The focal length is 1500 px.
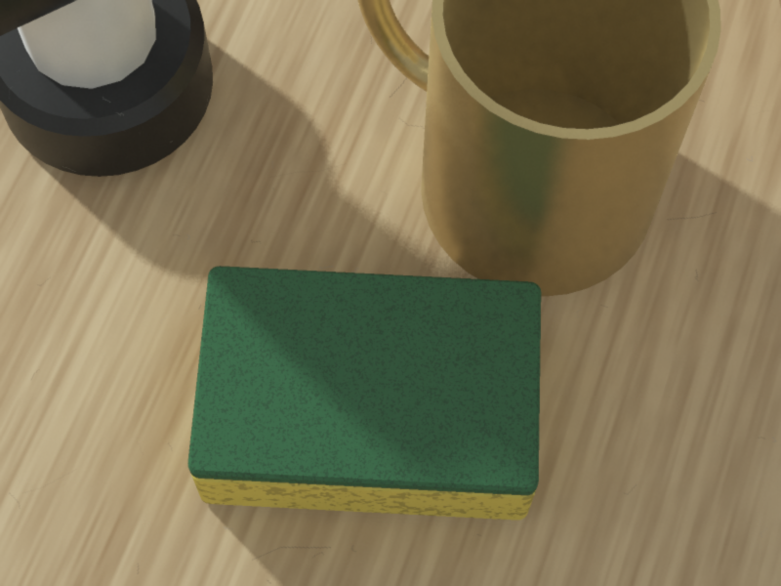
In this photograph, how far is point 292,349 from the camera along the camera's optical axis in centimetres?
43.6

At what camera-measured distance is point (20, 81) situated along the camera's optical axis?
47.0cm

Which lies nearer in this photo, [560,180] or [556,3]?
[560,180]

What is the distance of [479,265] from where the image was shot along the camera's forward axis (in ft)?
1.55

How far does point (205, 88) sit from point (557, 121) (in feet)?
0.39

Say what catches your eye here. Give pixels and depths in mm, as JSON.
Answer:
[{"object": "sponge", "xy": [368, 393], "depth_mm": 431}]

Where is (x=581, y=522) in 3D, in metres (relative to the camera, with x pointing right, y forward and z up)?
(0.058, 0.452, -0.069)

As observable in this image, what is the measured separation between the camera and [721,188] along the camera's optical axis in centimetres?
49.7

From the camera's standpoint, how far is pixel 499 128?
0.39 meters

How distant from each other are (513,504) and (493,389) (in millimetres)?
34

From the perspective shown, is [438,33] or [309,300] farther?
[309,300]

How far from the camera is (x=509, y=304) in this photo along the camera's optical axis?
0.44 metres

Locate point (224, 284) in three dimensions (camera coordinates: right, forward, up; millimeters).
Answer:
(-49, 444, 2)

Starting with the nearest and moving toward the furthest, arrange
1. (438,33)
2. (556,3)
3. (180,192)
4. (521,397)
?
1. (438,33)
2. (521,397)
3. (556,3)
4. (180,192)

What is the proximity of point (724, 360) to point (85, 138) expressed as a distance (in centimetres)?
21.3

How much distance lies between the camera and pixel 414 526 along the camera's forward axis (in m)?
0.45

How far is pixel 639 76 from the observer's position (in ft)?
1.54

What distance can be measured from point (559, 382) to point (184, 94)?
15.0 cm
